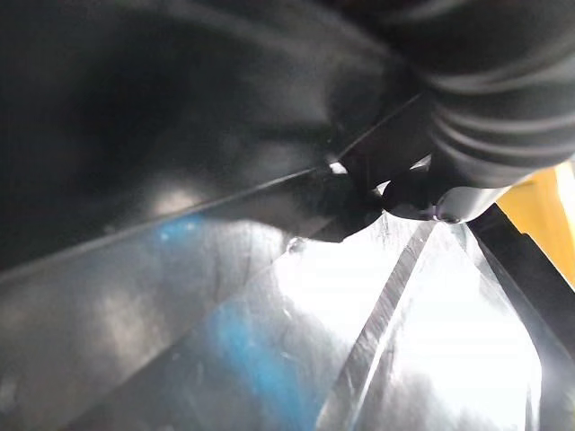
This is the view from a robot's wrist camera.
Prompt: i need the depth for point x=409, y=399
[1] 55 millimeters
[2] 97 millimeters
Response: 2

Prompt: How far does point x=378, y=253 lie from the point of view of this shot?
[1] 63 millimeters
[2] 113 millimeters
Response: 2

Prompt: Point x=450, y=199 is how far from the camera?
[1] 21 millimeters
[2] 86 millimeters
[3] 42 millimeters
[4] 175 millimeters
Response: 2

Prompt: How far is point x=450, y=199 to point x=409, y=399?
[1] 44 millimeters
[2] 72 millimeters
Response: 2

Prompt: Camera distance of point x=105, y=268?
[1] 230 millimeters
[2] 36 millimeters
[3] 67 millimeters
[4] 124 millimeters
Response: 3

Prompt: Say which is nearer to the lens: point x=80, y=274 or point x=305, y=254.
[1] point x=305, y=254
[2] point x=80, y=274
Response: 2

